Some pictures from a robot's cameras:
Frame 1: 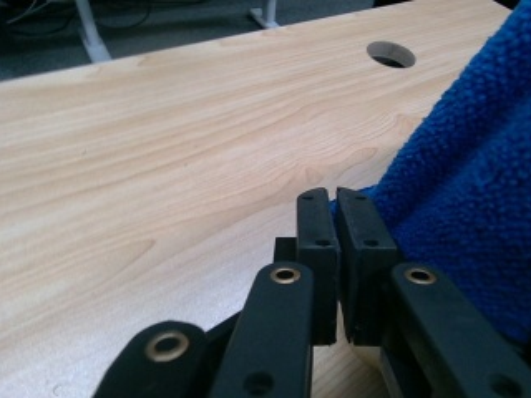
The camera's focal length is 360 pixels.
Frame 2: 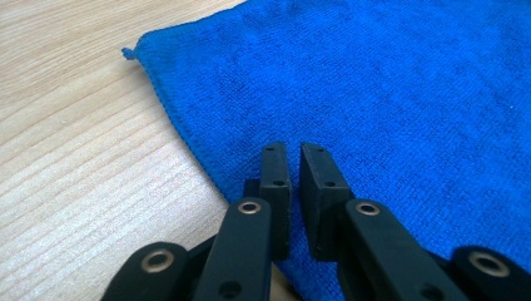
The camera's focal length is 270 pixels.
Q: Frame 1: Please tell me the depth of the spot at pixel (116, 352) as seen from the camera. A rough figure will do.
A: roughly 16 cm
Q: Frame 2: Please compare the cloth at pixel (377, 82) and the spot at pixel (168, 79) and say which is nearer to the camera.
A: the spot at pixel (168, 79)
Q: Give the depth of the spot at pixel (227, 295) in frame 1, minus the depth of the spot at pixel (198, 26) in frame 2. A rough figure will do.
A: 4 cm
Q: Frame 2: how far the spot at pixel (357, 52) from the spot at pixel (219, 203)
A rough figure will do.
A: roughly 12 cm
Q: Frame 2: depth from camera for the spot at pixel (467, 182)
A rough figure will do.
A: roughly 12 cm
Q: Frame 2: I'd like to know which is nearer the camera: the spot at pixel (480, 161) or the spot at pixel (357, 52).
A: the spot at pixel (480, 161)
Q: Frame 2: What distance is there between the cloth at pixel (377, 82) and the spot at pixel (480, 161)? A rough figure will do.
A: roughly 6 cm
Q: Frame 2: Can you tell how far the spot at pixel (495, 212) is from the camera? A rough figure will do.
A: roughly 11 cm
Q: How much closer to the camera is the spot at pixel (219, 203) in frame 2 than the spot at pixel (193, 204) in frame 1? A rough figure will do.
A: 10 cm
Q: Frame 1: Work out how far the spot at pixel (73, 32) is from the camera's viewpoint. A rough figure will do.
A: roughly 148 cm
